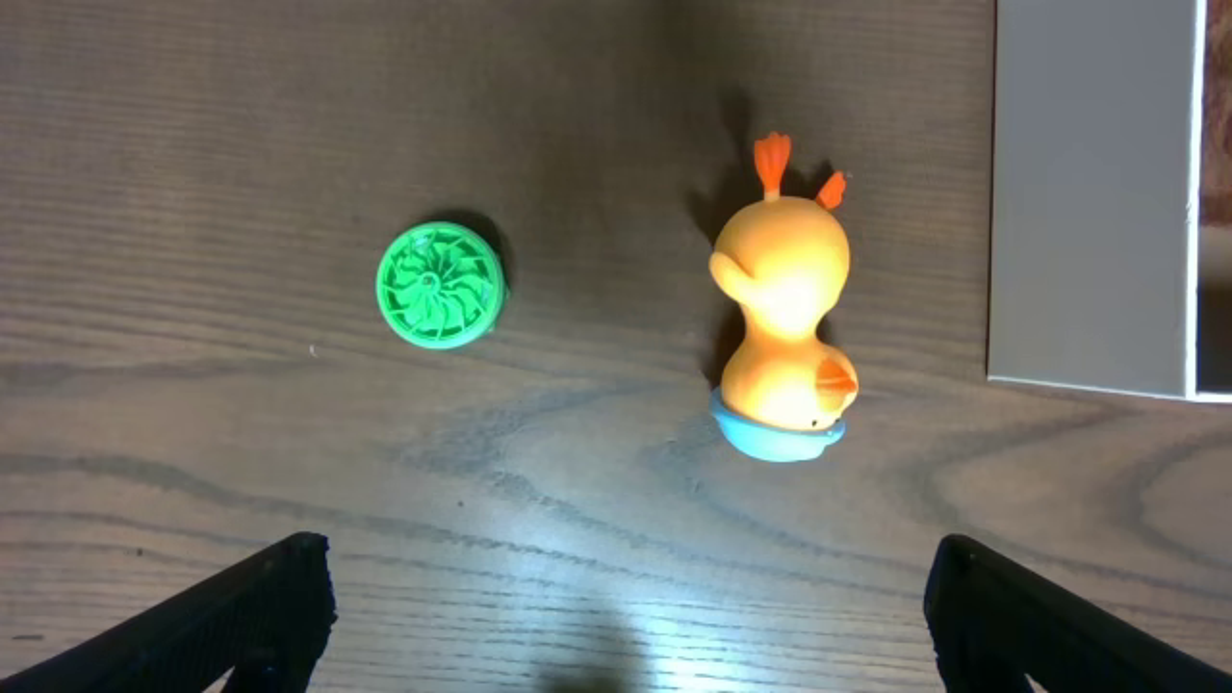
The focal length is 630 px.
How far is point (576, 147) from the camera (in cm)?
27.9
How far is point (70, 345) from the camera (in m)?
0.279
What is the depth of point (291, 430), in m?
0.280
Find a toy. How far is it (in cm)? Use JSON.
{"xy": [780, 260], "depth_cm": 23.3}
